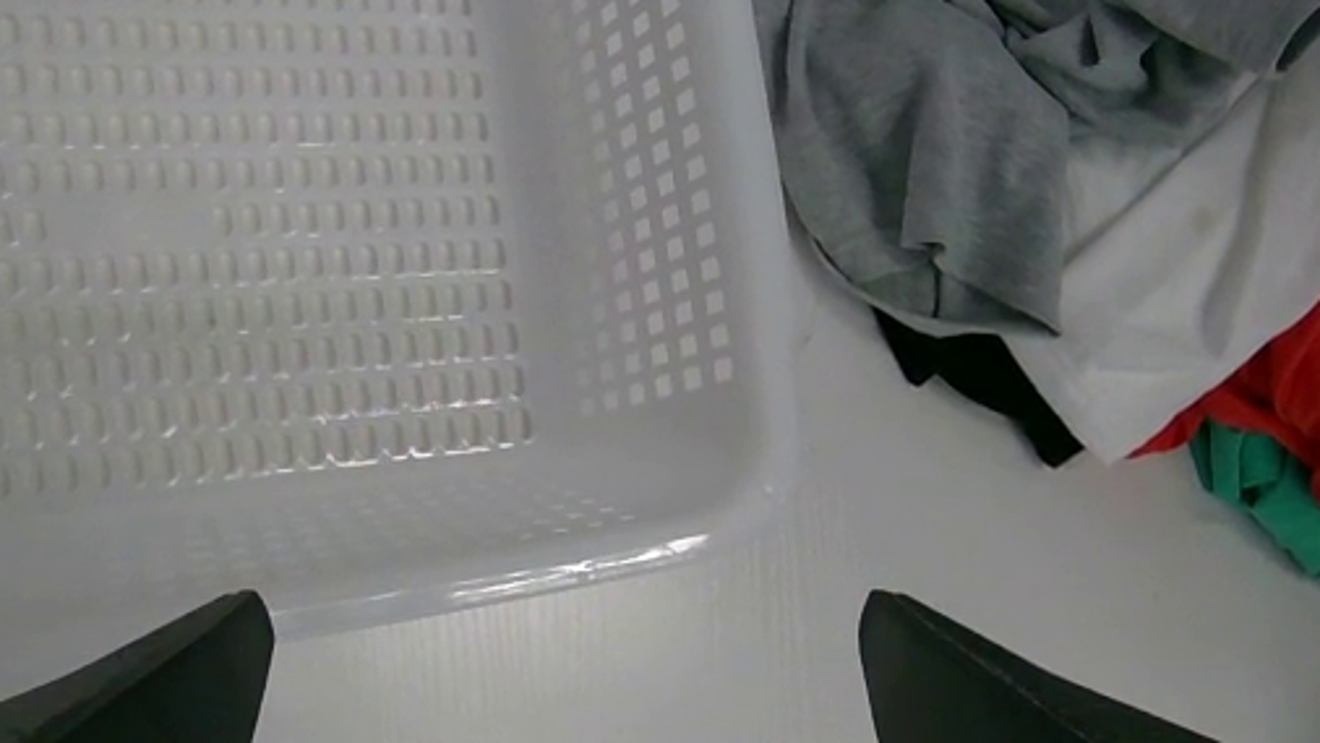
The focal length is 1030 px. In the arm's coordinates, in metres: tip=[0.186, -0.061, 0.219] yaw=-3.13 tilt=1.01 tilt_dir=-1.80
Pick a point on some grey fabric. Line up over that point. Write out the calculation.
Grey fabric: at (969, 9)
Spot straight below the gripper: (406, 598)
Gap right in the picture ≈ 0.239 m
Gap up in the picture ≈ 0.234 m
Picture right, in the arm's axes = (cos(yaw), sin(yaw)) = (cos(-3.13), sin(-3.13)) = (-1.000, -0.012)
Picture up, in the arm's axes = (-sin(yaw), cos(yaw)) = (0.012, -1.000)
Move = gap right · picture right + gap up · picture up = 0.239 · (-1.000, -0.012) + 0.234 · (0.012, -1.000) = (-0.236, -0.237) m
Goal = tip + move = (0.186, -0.061) + (-0.236, -0.237) = (-0.050, -0.298) m
Length of the move = √((-0.236)² + (-0.237)²) = 0.334 m
Lined up already (within 0.02 m)? 0.334 ≥ 0.02, so no
